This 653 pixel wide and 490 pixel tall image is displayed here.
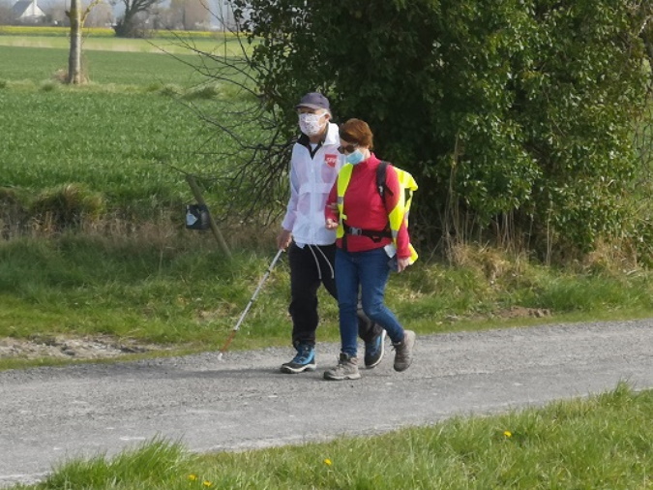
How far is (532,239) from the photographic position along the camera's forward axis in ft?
47.7

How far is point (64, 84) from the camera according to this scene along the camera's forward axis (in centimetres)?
5191

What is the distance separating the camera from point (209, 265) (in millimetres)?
13062

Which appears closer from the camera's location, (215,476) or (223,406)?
(215,476)

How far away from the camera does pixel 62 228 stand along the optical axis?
16422mm

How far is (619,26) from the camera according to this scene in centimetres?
1429

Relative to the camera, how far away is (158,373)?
9547mm

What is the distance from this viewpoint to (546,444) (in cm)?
741

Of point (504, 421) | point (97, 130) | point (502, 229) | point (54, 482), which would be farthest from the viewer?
point (97, 130)

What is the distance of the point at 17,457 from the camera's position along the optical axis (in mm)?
7105

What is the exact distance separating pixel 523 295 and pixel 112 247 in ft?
13.4

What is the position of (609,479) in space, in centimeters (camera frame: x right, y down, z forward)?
(144, 119, 700)

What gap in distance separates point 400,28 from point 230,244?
9.12ft

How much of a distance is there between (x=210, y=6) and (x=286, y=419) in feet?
22.6

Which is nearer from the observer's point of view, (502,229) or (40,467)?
(40,467)

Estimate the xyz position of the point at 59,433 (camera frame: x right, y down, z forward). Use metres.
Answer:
(-1.49, 1.05, 7.66)

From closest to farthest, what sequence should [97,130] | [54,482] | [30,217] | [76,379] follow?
[54,482], [76,379], [30,217], [97,130]

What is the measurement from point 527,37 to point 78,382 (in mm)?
6347

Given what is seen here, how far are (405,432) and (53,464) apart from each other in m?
1.97

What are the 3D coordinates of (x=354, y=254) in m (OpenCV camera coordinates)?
(0.19, 0.06, 9.47)

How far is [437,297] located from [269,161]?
308 cm

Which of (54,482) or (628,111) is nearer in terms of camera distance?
(54,482)

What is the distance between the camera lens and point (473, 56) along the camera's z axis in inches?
520
